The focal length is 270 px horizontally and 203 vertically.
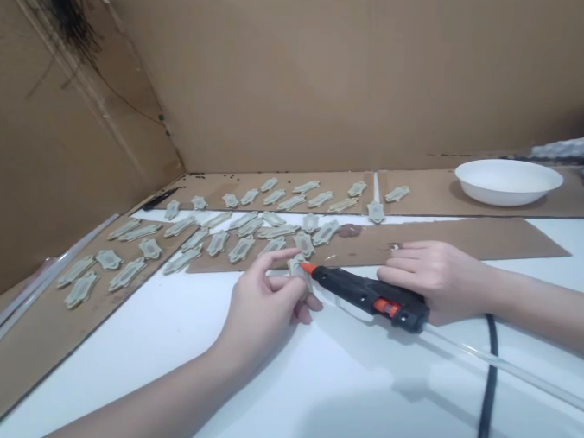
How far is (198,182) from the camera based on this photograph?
23.63 inches

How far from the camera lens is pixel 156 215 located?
501 millimetres

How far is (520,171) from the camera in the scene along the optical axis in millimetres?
363

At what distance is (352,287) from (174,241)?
0.287 metres

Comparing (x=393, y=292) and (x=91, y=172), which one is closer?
(x=393, y=292)

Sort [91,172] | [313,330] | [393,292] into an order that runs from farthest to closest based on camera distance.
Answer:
[91,172] → [313,330] → [393,292]

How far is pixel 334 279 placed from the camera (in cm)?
25.7

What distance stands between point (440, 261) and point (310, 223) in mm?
204

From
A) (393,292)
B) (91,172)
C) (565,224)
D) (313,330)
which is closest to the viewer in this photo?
(393,292)

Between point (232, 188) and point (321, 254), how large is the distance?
28.1 centimetres

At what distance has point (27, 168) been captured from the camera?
356 mm

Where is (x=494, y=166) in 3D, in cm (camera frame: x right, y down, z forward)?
(29.1, -10.1, 38.2)

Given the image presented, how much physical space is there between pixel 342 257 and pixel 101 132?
18.21 inches

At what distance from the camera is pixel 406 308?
217 mm

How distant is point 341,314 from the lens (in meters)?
0.285

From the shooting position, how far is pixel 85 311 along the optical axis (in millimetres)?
330

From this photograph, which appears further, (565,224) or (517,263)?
(565,224)

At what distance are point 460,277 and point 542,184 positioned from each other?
0.251 meters

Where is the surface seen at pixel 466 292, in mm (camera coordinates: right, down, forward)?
(135, 74, 227)

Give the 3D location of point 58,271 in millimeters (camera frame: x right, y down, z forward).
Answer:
(-315, 90, 385)

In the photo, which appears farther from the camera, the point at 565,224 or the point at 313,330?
the point at 565,224

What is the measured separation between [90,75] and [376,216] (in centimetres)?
52.2

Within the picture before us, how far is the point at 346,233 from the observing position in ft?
1.246
